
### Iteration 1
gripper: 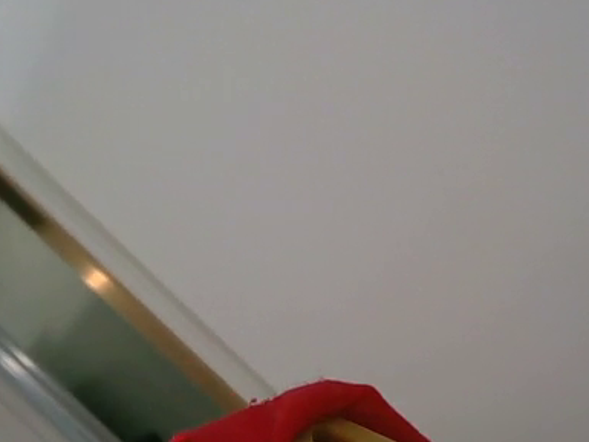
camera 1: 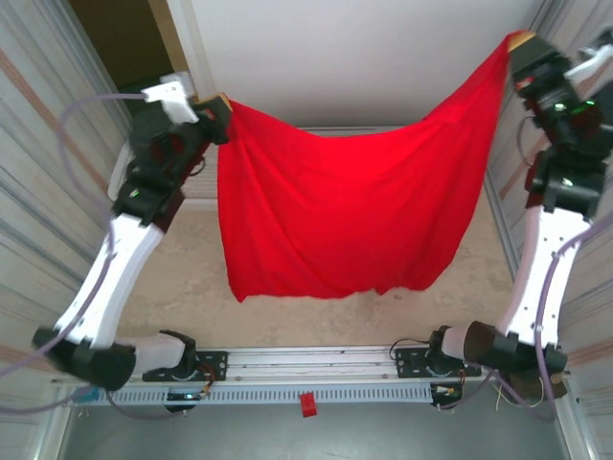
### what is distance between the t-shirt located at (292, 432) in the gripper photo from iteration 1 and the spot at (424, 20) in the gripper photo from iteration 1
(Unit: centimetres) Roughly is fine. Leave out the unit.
51

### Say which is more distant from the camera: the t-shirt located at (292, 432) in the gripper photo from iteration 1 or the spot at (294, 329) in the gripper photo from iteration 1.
spot at (294, 329) in the gripper photo from iteration 1


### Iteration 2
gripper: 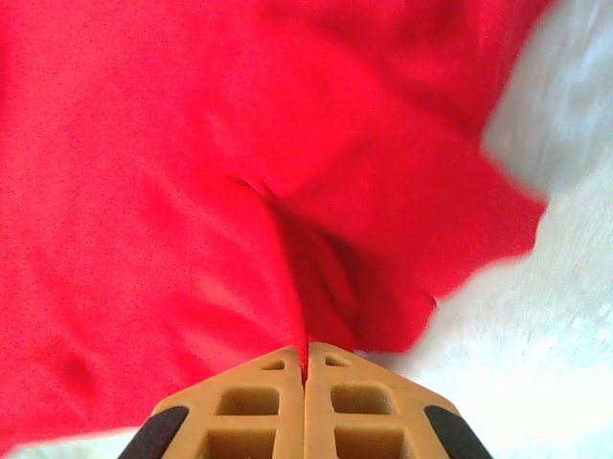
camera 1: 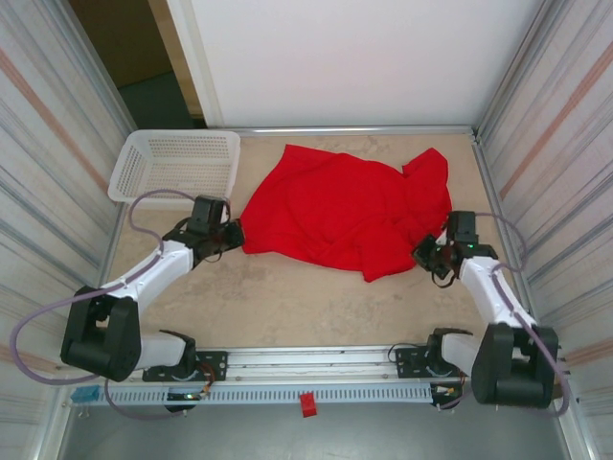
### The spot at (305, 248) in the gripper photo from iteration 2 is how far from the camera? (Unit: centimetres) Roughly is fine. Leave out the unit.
17

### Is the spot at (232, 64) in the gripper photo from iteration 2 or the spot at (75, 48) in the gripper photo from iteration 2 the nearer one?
spot at (232, 64) in the gripper photo from iteration 2


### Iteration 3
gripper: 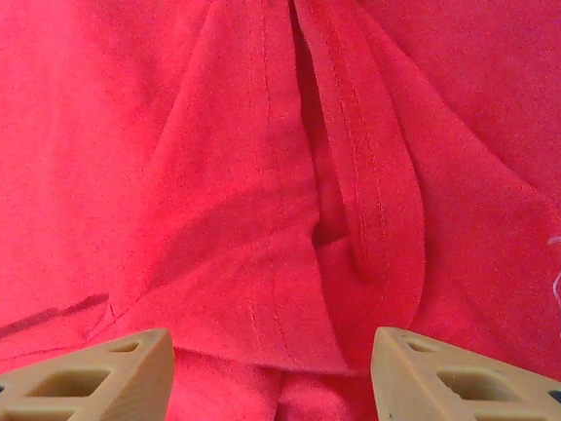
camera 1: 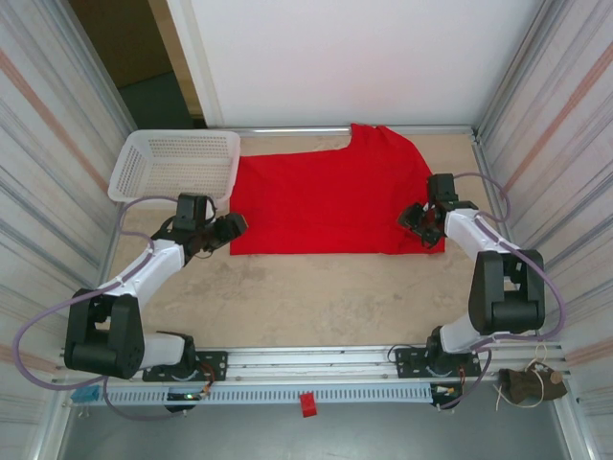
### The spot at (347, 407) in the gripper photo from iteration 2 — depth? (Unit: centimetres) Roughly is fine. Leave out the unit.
7

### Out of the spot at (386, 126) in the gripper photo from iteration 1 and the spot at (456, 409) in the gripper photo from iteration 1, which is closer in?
spot at (386, 126) in the gripper photo from iteration 1

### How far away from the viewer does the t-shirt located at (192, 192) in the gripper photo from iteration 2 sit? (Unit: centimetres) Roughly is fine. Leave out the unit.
19

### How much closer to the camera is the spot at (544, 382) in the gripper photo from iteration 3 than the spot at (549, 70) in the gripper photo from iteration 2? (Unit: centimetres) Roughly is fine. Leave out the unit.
7

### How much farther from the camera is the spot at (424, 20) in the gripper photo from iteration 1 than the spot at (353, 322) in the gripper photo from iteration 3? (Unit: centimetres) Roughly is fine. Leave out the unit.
40

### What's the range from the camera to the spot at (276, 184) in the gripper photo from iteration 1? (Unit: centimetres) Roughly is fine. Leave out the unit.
69

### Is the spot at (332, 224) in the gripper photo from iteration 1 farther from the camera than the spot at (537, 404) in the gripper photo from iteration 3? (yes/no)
Yes.

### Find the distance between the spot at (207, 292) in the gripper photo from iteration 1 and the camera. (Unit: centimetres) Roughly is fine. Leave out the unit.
83

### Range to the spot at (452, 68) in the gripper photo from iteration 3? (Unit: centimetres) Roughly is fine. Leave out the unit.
12

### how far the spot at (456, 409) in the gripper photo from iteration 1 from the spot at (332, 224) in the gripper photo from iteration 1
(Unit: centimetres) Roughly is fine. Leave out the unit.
28

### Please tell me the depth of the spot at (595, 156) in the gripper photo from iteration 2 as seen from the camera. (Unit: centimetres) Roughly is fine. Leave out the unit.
13

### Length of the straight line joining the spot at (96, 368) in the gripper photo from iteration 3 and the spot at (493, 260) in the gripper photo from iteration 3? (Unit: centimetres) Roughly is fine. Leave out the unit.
12

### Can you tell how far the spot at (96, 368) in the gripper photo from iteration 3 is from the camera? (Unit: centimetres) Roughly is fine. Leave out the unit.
7

